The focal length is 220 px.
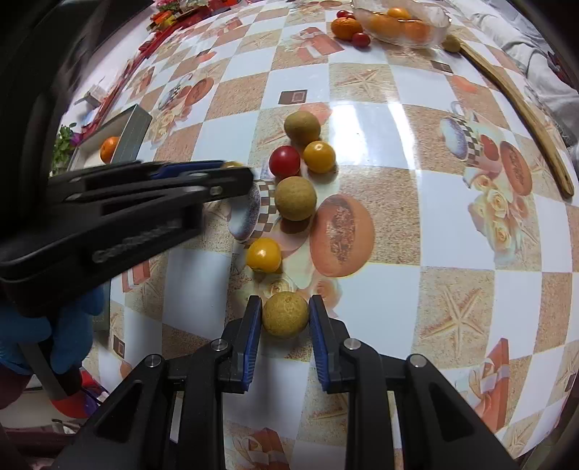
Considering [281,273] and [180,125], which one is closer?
[281,273]

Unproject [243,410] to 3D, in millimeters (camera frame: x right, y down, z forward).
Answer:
(-30, 122, 131)

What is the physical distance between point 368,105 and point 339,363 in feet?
0.60

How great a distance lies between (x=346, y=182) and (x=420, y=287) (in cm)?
8.4

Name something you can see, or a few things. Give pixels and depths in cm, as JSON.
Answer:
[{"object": "brown fruit", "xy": [284, 315], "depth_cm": 10.7}]

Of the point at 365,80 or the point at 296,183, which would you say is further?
the point at 365,80

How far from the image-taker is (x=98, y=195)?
0.203 feet

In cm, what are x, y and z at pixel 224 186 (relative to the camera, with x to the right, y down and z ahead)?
(-3.2, -3.3, 11.6)

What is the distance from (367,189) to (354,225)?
27 mm

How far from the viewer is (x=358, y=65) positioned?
157mm

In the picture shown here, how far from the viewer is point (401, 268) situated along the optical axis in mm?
122

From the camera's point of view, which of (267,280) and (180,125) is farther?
(180,125)

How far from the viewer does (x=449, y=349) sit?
0.10 m

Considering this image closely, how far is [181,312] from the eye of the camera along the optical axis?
0.16 metres

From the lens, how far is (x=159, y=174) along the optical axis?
0.383 ft

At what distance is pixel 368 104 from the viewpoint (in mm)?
147

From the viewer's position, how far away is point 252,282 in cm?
14.8

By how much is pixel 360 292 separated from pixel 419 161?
102 millimetres
